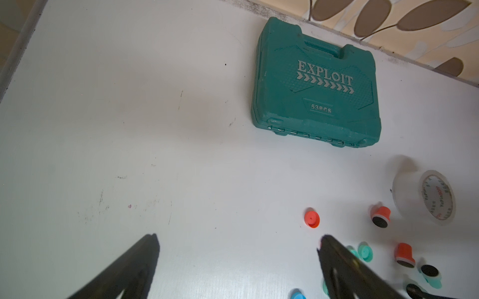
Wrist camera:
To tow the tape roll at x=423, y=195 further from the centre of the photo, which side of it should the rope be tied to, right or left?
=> Right.
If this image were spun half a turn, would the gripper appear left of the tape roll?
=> No.
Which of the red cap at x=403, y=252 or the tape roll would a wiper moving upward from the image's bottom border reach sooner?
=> The red cap.
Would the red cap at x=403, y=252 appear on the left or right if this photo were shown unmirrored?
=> Right.
